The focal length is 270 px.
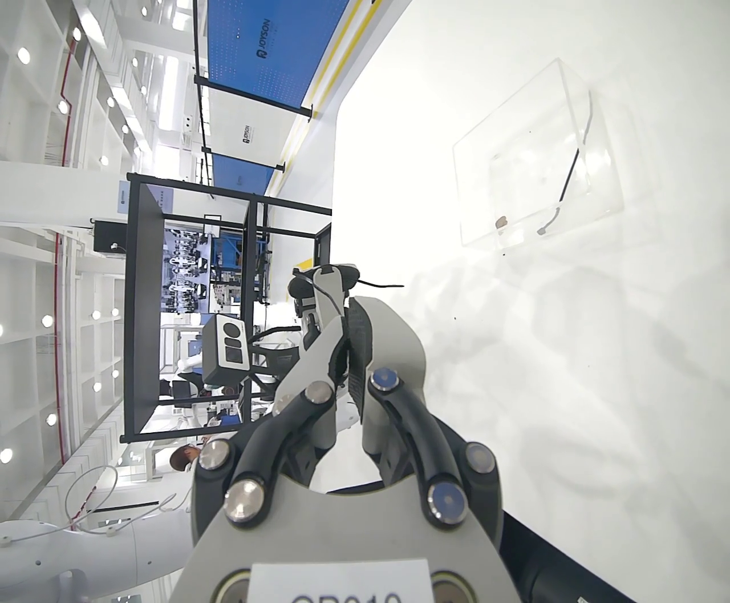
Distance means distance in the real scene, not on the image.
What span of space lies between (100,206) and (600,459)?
3353mm

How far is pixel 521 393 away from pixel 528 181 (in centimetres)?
17.4

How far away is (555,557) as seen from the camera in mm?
441

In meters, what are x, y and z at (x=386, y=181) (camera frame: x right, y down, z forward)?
(0.053, -0.193, 0.419)

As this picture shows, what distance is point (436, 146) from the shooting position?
317 mm

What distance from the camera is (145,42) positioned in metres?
3.320

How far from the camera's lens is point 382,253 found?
0.425 m

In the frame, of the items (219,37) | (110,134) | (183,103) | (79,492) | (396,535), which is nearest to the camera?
(396,535)

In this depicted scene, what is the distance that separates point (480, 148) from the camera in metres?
0.249

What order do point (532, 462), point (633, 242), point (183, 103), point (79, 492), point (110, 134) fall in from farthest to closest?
point (183, 103)
point (110, 134)
point (79, 492)
point (532, 462)
point (633, 242)

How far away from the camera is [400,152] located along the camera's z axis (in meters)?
0.386

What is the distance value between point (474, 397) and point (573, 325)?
0.115m

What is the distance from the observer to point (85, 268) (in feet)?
12.251

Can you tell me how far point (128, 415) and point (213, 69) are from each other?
269.5 centimetres

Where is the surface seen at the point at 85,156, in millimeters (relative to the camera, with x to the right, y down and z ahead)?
(-3587, -2058, 3415)

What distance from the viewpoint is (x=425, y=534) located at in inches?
2.24

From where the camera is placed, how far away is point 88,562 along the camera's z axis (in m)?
0.337

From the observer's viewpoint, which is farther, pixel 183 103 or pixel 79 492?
pixel 183 103

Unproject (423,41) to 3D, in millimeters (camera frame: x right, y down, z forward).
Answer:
(96, -356, 335)

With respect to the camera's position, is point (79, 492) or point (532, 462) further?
point (79, 492)

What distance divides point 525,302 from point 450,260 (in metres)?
0.096

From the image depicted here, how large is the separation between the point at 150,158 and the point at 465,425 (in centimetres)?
606.6

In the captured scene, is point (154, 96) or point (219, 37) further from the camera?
point (154, 96)
